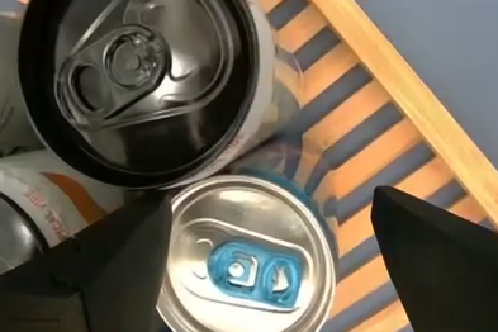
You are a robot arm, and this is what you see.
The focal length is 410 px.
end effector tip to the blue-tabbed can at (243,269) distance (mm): 19
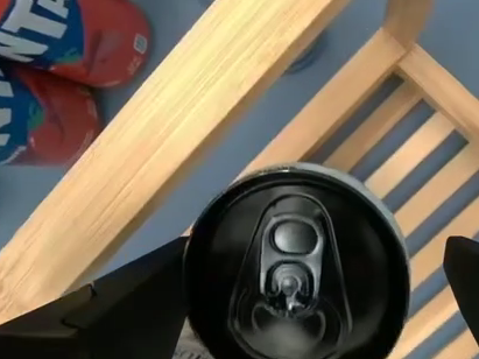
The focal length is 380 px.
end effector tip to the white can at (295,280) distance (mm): 27
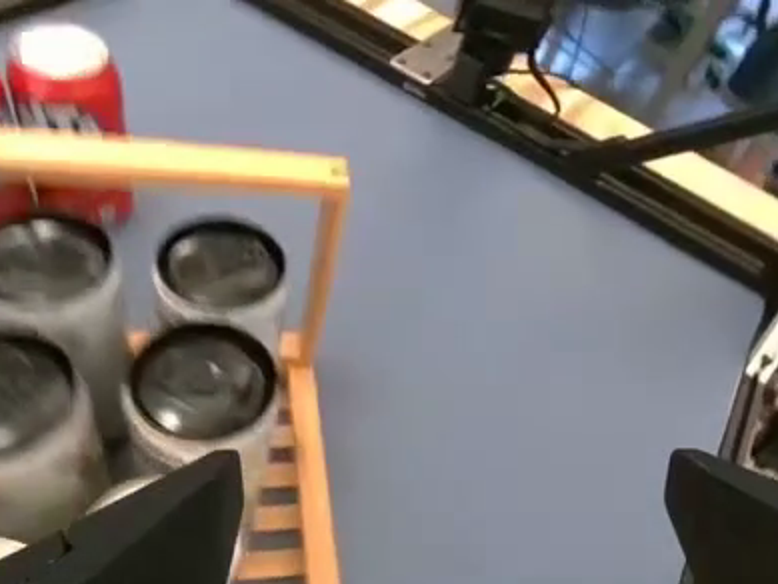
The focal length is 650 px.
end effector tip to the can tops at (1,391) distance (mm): 180
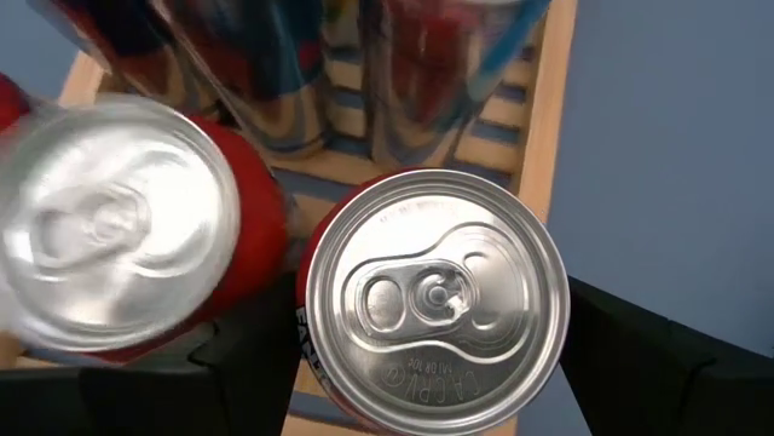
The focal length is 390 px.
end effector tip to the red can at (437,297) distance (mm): 27
